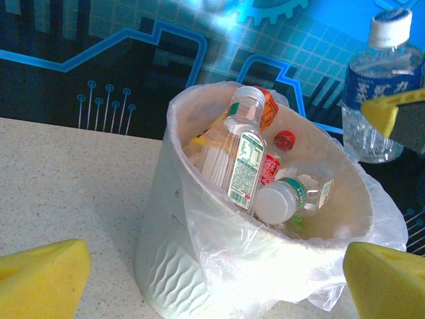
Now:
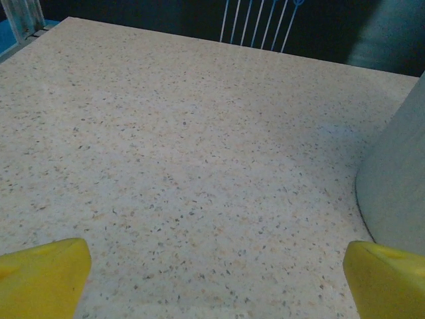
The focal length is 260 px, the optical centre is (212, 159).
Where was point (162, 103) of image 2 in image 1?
[22, 198]
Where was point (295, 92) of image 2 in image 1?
[124, 175]
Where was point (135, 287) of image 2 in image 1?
out of view
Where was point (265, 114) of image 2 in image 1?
[97, 198]
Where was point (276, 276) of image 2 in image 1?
hidden
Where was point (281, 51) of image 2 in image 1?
[126, 134]
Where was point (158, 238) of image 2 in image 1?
hidden
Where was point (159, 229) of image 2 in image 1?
hidden
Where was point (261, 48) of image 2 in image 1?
[111, 132]
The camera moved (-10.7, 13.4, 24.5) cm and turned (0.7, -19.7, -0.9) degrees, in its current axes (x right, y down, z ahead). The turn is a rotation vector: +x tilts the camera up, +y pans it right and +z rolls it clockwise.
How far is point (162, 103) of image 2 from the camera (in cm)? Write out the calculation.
Match in image 1: (22, 198)
Lens distortion: small
Corrected for the turn = (22, 198) rotated by (-0.7, 19.7, 0.9) degrees = (135, 193)
Parallax in y = 193 − 103 = 90 px
Pixels from centre = 193 − 159 = 34 px
Depth = (focal length × move down − pixels from centre × move ahead) ÷ parallax = (260 × 13.4 − 34 × 24.5) ÷ 90 = (3484 − 833) ÷ 90 = 2651 ÷ 90 = 29.5 cm
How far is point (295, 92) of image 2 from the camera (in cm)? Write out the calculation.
Match in image 1: (124, 175)
Lens distortion: small
Corrected for the turn = (124, 175) rotated by (-0.7, 19.7, 0.9) degrees = (216, 177)
Parallax in y = 177 − 92 = 85 px
Pixels from centre = 177 − 159 = 18 px
Depth = (focal length × move down − pixels from centre × move ahead) ÷ parallax = (260 × 13.4 − 18 × 24.5) ÷ 85 = (3484 − 441) ÷ 85 = 3043 ÷ 85 = 35.8 cm
